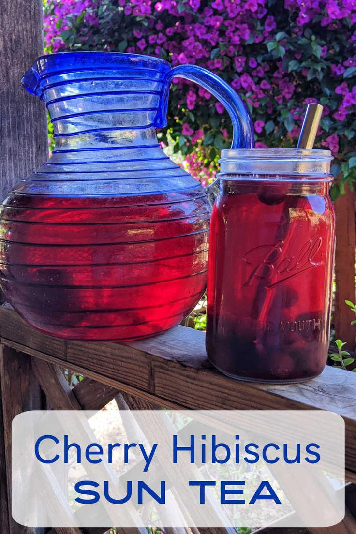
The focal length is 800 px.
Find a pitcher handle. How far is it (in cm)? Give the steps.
Pixel: (221, 94)
Edge pixels: (170, 71), (254, 136)
Size in pixels = √((254 - 170)² + (136 - 71)²) = 106 px
True size ≈ 8.7 cm
Distance = focal length × true size / size in pixels = 800 × 8.7 / 106 = 65.7 cm
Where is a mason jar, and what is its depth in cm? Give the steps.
Pixel: (272, 265)
Edge pixels: (265, 380), (276, 148)
Size in pixels = √((276 - 265)² + (380 - 148)²) = 232 px
True size ≈ 17.1 cm
Distance = focal length × true size / size in pixels = 800 × 17.1 / 232 = 59.0 cm
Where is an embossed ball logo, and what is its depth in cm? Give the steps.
Pixel: (282, 261)
Edge pixels: (251, 270), (321, 252)
Size in pixels = √((321 - 251)² + (270 - 252)²) = 72 px
True size ≈ 5.3 cm
Distance = focal length × true size / size in pixels = 800 × 5.3 / 72 = 58.9 cm
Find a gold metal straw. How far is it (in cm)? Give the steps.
Pixel: (309, 126)
Edge pixels: (304, 148), (316, 103)
Size in pixels = √((316 - 304)² + (148 - 103)²) = 47 px
True size ≈ 3.5 cm
Distance = focal length × true size / size in pixels = 800 × 3.5 / 47 = 59.6 cm
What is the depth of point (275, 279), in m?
0.58
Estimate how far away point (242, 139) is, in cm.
65.0
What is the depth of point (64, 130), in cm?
67.8
